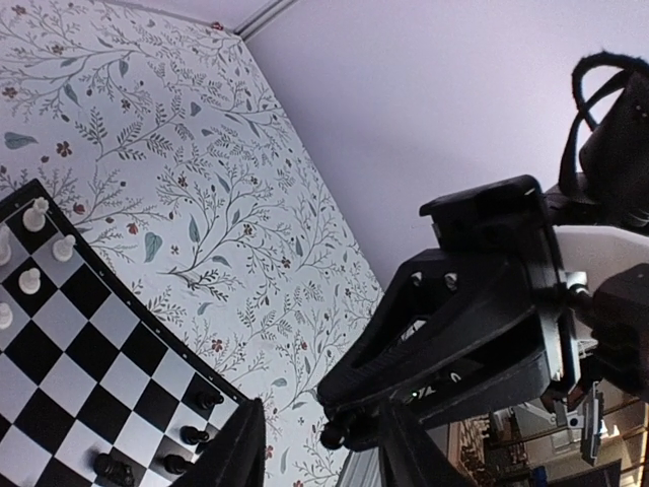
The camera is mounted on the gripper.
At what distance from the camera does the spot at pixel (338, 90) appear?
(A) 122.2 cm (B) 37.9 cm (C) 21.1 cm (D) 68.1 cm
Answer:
(D)
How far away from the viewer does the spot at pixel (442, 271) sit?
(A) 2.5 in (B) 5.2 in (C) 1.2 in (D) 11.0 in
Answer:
(B)
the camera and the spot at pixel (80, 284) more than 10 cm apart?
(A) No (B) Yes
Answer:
(B)
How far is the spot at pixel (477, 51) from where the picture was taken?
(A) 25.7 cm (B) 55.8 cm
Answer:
(B)
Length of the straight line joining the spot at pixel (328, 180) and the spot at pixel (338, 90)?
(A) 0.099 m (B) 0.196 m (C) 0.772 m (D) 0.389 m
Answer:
(B)
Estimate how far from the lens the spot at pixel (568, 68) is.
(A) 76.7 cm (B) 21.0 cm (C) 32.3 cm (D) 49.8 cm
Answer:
(D)
